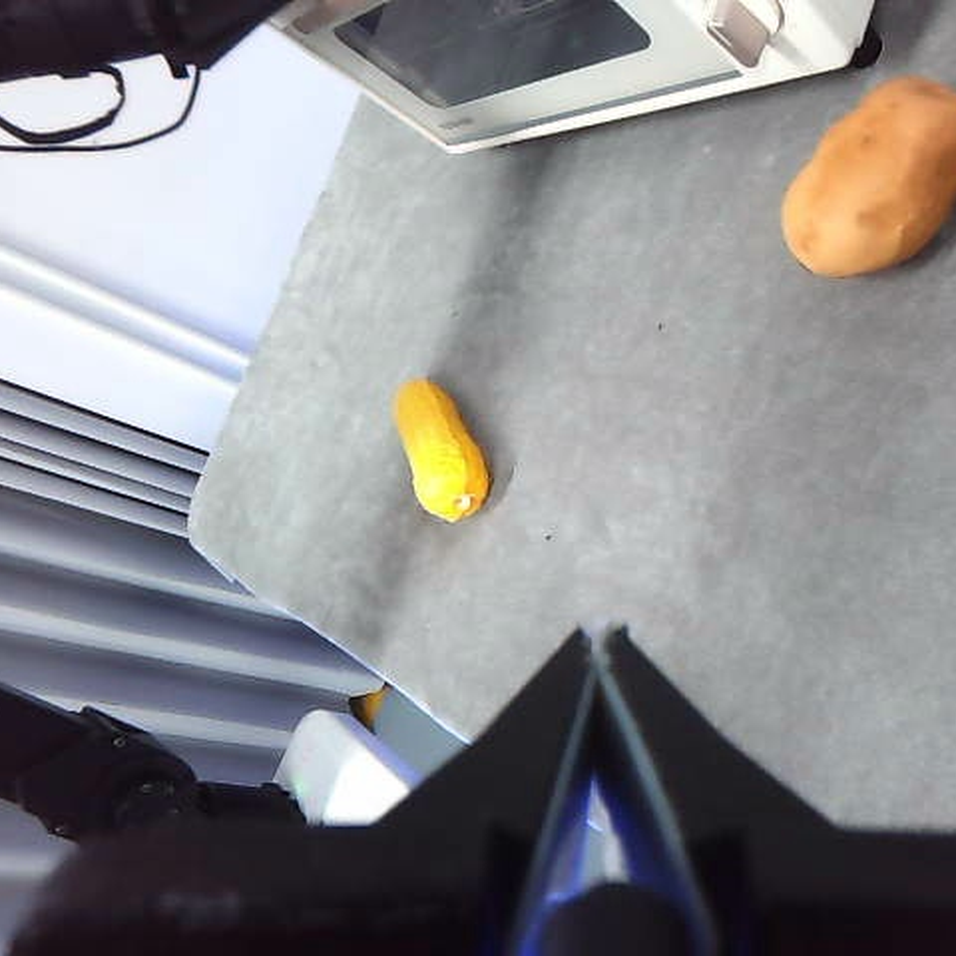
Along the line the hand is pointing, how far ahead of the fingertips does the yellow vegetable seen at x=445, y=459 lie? 40.0 cm.
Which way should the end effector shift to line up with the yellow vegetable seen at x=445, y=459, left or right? Left.
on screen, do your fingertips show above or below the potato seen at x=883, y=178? Below.
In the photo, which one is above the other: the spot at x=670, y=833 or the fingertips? The fingertips.
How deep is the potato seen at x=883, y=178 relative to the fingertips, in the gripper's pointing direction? 27.2 cm.
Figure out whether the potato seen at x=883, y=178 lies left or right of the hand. Right.
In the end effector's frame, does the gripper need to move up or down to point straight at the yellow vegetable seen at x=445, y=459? Down.
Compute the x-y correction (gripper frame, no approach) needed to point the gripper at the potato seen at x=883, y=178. 11.4 cm right, 5.2 cm up.
